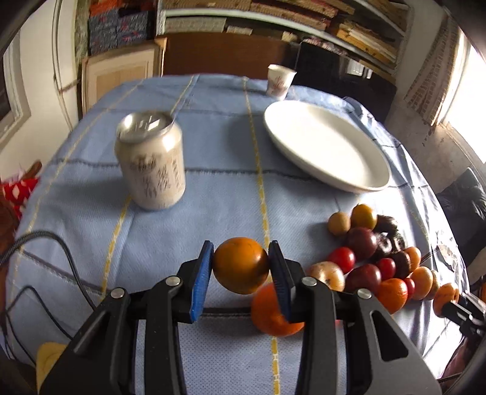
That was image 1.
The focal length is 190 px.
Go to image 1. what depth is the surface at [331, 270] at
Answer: about 14.3cm
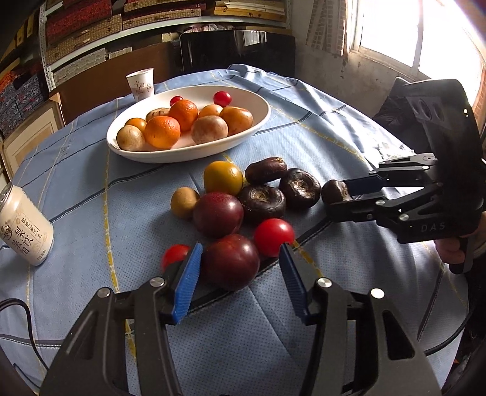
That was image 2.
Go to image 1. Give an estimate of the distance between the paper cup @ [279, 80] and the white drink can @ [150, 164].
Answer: about 40.9cm
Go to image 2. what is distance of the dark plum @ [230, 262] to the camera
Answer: about 10.8cm
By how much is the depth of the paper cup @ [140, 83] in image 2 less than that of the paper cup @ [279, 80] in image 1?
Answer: 5.4cm
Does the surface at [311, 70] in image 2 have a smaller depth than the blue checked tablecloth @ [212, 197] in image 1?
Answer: no
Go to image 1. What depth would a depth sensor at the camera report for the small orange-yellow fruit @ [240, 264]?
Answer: about 11.1cm
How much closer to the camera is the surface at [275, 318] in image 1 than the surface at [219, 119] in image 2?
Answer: 8.6cm
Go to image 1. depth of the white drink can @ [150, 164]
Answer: about 13.7cm
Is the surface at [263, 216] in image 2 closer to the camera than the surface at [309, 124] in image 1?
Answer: yes
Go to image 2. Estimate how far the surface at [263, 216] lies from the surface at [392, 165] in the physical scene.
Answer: about 15.8cm
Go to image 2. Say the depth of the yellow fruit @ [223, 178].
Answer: about 15.8cm
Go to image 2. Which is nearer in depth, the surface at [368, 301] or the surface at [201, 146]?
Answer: the surface at [368, 301]
